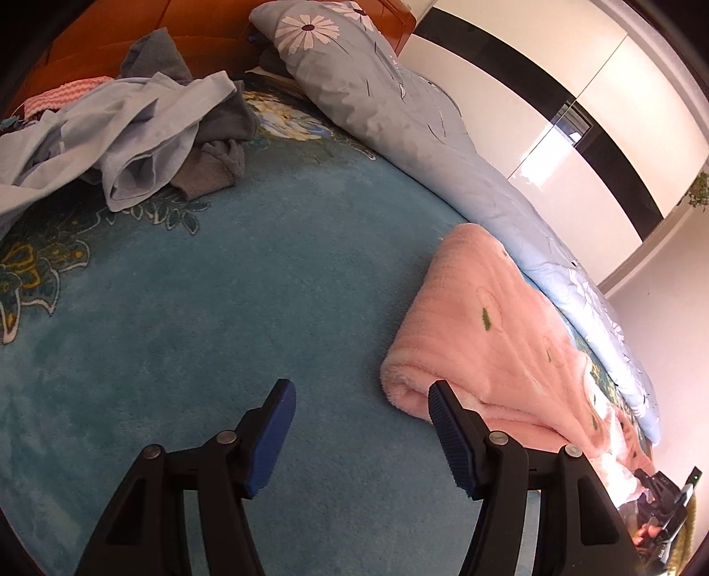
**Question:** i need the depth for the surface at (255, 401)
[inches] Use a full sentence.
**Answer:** The depth of the surface at (255, 401) is 5.5 in.

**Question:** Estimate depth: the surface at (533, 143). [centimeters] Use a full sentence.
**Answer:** The estimated depth of the surface at (533, 143) from the camera is 123.1 cm.

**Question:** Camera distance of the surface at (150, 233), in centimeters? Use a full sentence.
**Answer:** From where the picture was taken, the surface at (150, 233) is about 16.3 cm away.

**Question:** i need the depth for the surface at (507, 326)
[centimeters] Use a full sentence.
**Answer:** Along the camera's viewing axis, the surface at (507, 326) is 20.8 cm out.

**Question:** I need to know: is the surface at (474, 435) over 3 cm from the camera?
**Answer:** Yes.

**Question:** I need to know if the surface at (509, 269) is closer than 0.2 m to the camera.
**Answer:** No.

